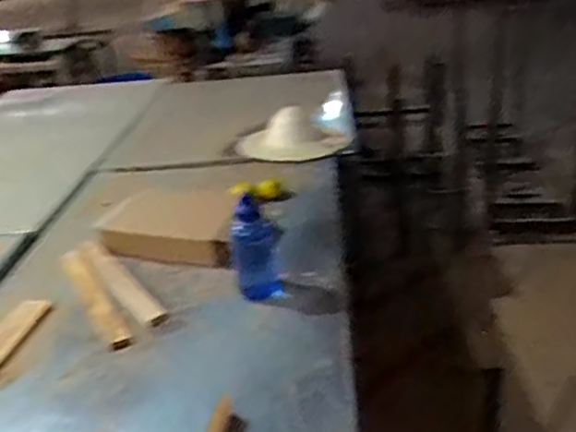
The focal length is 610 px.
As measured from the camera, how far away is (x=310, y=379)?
115.8 centimetres

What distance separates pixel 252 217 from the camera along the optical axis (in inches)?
56.98

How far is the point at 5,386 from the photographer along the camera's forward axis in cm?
125.0

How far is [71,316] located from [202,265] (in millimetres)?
336

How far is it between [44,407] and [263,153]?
4.450ft

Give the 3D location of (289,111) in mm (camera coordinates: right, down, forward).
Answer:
(5, -409, 2377)

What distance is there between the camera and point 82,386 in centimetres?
123.7

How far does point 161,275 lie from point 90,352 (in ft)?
0.87

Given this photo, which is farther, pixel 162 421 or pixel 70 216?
pixel 70 216

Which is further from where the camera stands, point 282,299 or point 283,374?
point 282,299

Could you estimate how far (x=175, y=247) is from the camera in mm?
1595

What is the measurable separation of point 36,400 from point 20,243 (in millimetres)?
698

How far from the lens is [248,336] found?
4.467ft

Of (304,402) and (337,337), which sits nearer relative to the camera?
(304,402)

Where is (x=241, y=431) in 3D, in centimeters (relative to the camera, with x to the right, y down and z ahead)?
(-8.1, 37.6, 106.2)

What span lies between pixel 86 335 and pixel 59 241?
51.0cm

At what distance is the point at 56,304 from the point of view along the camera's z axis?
1.49 m

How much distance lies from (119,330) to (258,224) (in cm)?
39.6

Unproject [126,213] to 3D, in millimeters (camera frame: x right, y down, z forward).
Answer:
(-559, -8, 2114)

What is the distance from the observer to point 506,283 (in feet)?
8.52

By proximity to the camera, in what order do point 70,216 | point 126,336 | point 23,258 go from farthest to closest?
point 70,216 → point 23,258 → point 126,336

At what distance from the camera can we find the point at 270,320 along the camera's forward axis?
1.37 meters

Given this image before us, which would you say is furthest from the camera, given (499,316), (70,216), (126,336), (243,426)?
(499,316)
